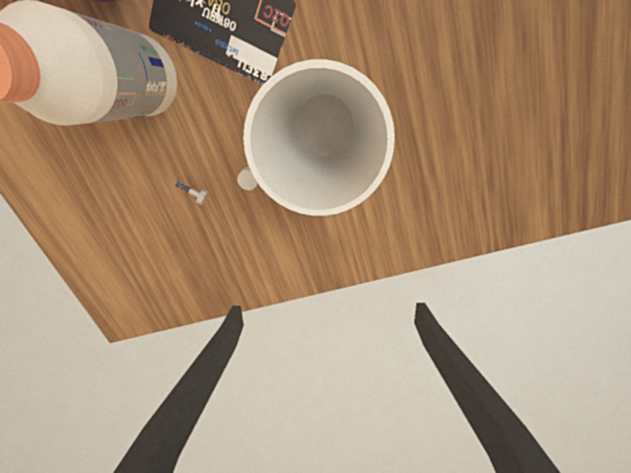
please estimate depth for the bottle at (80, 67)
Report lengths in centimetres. The bottle at (80, 67) sits about 14.4 centimetres away.
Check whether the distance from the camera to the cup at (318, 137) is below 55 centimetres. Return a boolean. True
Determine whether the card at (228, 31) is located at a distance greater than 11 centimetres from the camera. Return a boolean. True
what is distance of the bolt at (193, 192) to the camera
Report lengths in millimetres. It's 249 millimetres away.
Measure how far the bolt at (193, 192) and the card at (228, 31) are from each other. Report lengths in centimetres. Best guess: 11.5 centimetres.
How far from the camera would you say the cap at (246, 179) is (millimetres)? It's about 232 millimetres away.
